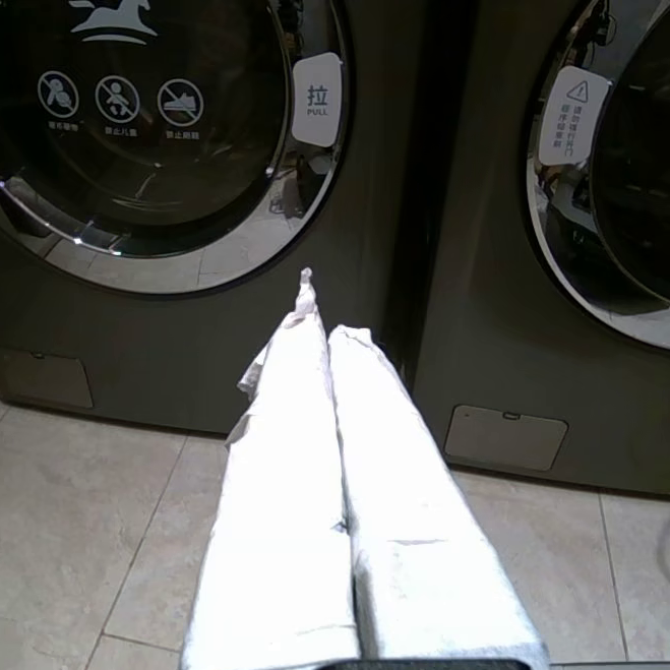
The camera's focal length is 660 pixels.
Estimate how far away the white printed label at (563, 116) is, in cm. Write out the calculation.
Actual size: about 5.6 cm
Edge pixels: (544, 111), (595, 126)
Size in the image = sqrt((595 - 544)^2 + (126 - 111)^2) = 53 px
Depth = focal length * actual size / size in the image = 660 * 5.6 / 53 = 69.7 cm
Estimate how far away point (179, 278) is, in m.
0.92
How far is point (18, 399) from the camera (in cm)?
117.4
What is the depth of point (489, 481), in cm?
105.5
